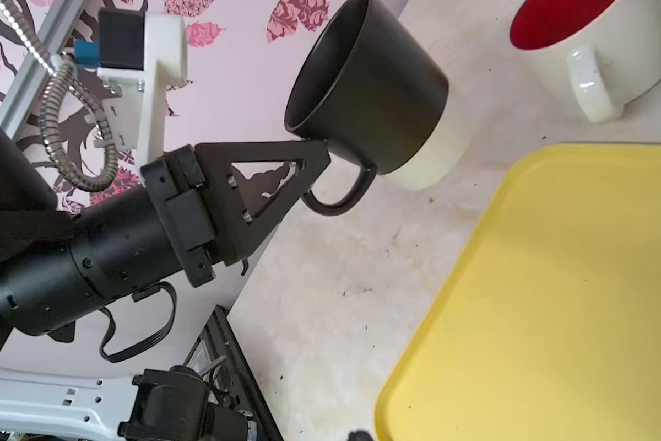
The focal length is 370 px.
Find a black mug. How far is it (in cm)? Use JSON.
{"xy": [368, 96], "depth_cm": 21.0}
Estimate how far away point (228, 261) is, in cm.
21.8
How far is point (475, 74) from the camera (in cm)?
43.3
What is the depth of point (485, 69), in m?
0.424
